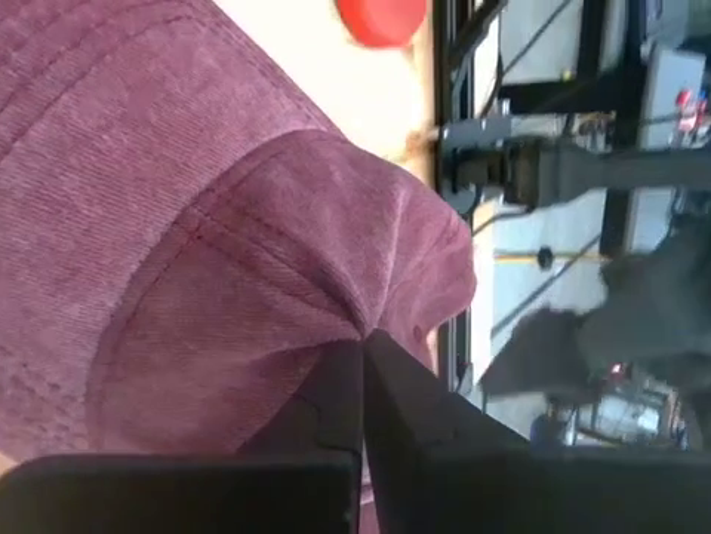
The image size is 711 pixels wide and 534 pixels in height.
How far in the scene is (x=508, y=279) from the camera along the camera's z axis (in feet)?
10.70

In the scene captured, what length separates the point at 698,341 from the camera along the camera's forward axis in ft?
0.65

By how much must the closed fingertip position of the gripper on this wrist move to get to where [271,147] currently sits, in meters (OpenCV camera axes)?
(-0.022, -0.049, 0.010)

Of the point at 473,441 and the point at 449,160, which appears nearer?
the point at 473,441

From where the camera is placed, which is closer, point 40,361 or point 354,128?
point 40,361

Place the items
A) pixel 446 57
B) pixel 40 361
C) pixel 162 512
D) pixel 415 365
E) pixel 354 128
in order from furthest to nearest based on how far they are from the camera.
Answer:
pixel 446 57
pixel 354 128
pixel 40 361
pixel 415 365
pixel 162 512

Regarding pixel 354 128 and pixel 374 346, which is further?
pixel 354 128

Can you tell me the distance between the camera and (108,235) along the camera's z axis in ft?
0.35

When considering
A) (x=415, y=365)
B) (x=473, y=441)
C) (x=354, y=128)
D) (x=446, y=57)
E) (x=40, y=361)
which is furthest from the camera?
(x=446, y=57)

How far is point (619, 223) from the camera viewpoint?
3.506 ft

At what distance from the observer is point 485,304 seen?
0.86 metres

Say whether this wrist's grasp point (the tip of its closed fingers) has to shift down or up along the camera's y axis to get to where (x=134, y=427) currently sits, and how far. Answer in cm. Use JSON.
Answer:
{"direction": "down", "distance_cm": 1.9}

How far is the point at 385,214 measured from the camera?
0.12 metres

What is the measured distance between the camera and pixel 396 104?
1.882 feet

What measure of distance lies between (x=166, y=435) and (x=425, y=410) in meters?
0.07

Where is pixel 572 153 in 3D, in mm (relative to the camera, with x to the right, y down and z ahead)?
(244, -128, 566)

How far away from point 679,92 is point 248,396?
1339 mm

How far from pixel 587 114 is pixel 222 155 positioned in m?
1.11

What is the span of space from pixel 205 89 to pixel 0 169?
4.9 cm

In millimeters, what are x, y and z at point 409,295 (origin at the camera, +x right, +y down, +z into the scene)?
(14, 7, 125)

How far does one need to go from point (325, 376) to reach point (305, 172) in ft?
0.18

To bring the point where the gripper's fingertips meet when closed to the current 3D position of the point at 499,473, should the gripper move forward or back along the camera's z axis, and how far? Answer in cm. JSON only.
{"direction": "back", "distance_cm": 6.5}

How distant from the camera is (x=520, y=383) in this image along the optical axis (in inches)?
9.92

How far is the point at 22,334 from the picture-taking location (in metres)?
0.11

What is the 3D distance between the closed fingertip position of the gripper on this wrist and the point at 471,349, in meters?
0.75

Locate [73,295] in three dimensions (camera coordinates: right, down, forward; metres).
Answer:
(-0.065, 0.007, 0.105)
